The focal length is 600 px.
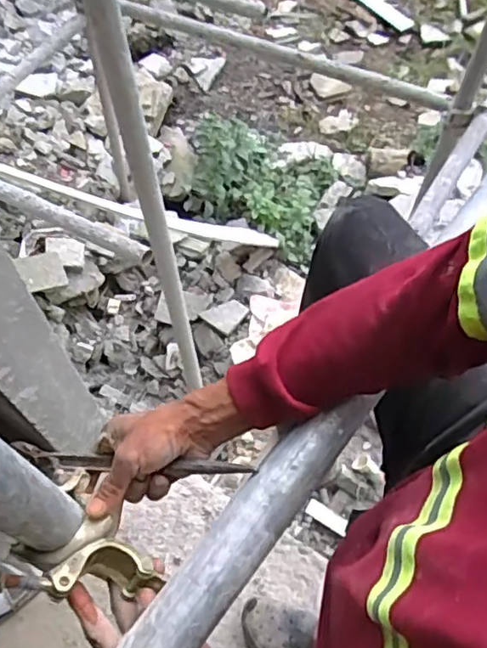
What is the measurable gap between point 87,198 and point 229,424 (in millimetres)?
1728

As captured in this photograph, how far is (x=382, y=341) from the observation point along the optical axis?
1.420 feet

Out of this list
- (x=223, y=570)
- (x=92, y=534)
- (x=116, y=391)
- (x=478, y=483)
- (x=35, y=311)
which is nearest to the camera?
(x=478, y=483)

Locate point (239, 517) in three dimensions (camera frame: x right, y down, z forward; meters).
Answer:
(-0.005, 0.151, 0.473)

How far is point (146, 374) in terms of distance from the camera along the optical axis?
2873 millimetres

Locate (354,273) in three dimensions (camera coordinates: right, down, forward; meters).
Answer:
(0.119, -0.057, 0.658)

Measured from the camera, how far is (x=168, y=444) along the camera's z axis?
508mm

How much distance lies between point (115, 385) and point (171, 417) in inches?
92.44

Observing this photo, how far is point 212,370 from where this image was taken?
2.770m

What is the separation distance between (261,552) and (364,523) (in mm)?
132

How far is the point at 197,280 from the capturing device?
294.8cm

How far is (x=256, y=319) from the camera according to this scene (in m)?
2.840

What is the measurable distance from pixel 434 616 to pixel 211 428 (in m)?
0.256

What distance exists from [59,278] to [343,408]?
2368 millimetres

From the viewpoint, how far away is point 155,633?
43.1 centimetres

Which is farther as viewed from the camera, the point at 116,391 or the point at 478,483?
the point at 116,391

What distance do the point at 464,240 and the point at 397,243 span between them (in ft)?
0.683

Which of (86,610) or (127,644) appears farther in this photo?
(86,610)

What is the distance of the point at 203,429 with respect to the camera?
1.681 ft

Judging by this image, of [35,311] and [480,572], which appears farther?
[35,311]

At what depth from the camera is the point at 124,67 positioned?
3.056 feet

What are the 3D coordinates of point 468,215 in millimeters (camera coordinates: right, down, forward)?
(233, -115, 632)

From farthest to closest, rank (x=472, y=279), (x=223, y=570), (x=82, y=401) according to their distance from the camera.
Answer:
(x=82, y=401), (x=223, y=570), (x=472, y=279)
